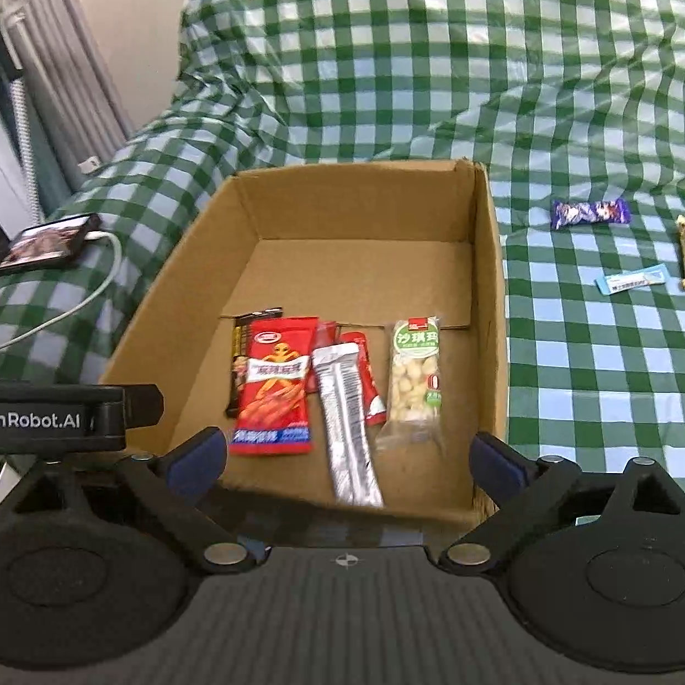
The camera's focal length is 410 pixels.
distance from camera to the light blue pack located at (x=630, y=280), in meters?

The light blue pack located at (x=630, y=280) sits about 0.382 meters away.

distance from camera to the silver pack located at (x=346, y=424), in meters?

The silver pack located at (x=346, y=424) sits about 0.304 meters away.

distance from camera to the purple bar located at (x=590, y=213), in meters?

The purple bar located at (x=590, y=213) sits about 0.442 meters away.

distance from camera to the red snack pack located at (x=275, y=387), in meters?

The red snack pack located at (x=275, y=387) sits about 0.328 meters away.

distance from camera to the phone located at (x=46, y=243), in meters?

The phone located at (x=46, y=243) sits about 0.352 meters away.

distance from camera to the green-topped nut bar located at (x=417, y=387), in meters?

The green-topped nut bar located at (x=417, y=387) sits about 0.302 meters away.

